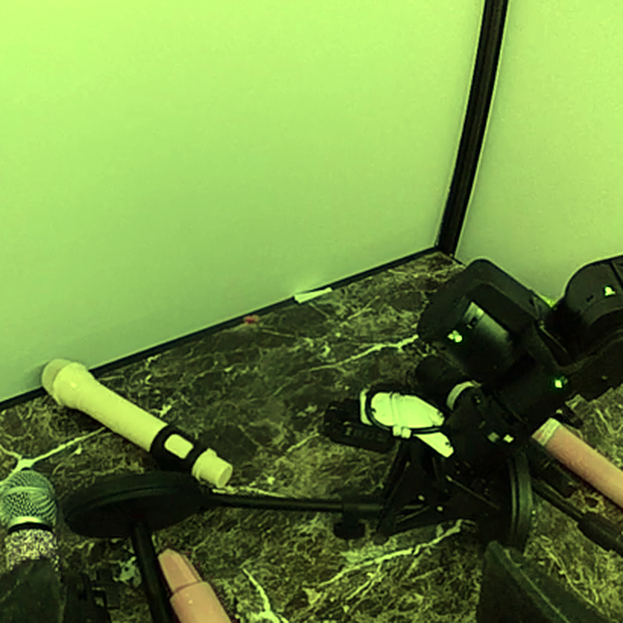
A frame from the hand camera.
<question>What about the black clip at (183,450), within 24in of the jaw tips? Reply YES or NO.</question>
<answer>YES</answer>
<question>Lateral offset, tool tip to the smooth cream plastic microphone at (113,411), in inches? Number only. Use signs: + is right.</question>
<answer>-5.8</answer>
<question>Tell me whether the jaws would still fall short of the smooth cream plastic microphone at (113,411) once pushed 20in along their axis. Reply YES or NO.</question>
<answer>NO</answer>
